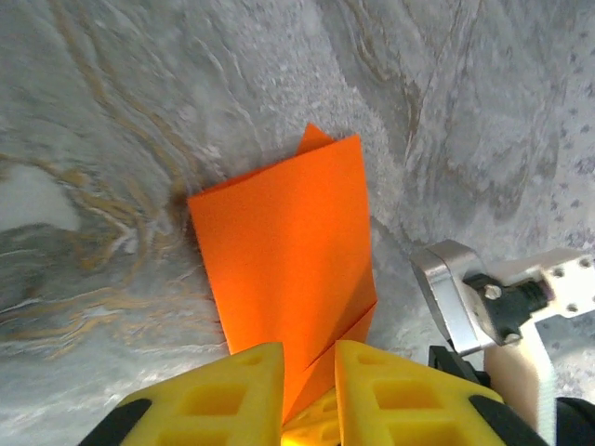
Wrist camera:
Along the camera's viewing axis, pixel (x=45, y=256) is 0.099 meters out.
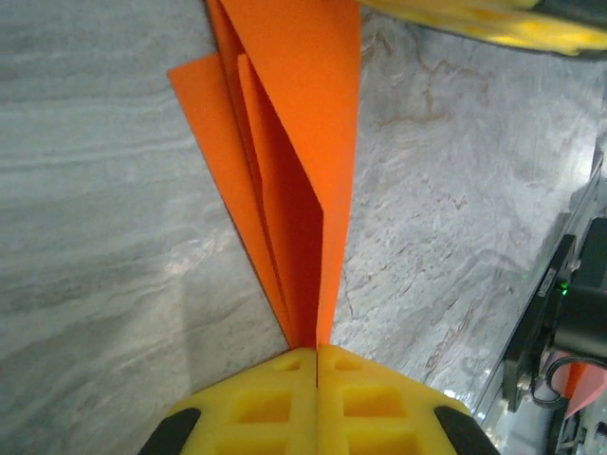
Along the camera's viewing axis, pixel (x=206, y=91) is 0.062 meters out.
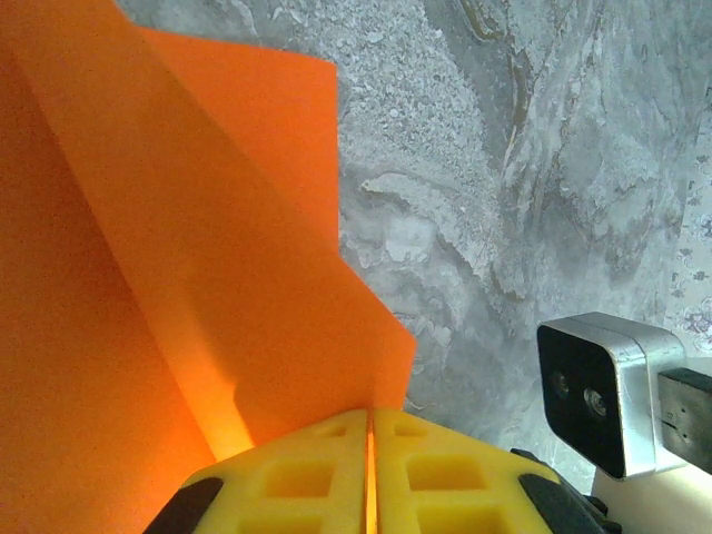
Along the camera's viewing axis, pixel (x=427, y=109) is 0.137 meters out.
